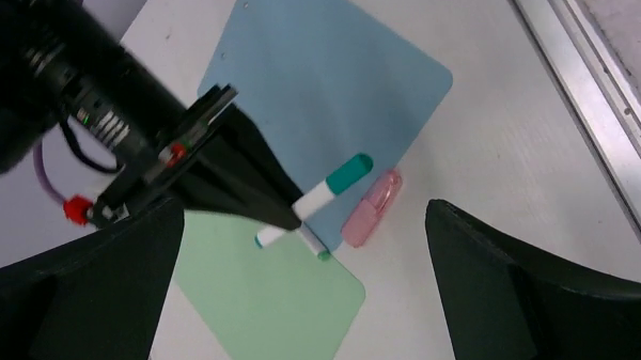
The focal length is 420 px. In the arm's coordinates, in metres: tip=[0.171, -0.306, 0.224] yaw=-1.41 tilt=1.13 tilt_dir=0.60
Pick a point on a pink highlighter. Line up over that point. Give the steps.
Pink highlighter: at (370, 212)
Spot straight below the gripper: (514, 201)
Gap right in the image ≈ -0.123 m
Gap up in the image ≈ -0.009 m
Image right, in the arm's axes = (cos(yaw), sin(yaw)) = (cos(-1.41), sin(-1.41)) = (0.160, -0.987)
Image up, in the arm's axes = (-sin(yaw), cos(yaw)) = (0.987, 0.160)
Move = gap right × image right + gap up × image up = -0.123 × (0.160, -0.987) + (-0.009) × (0.987, 0.160) = (-0.029, 0.120) m
Target = tip + move = (0.171, -0.306) + (-0.029, 0.120) = (0.142, -0.186) m
Length of the move = √((-0.029)² + 0.120²) = 0.123 m
Lined up to begin with (within 0.02 m)? 0.123 ≥ 0.02, so no
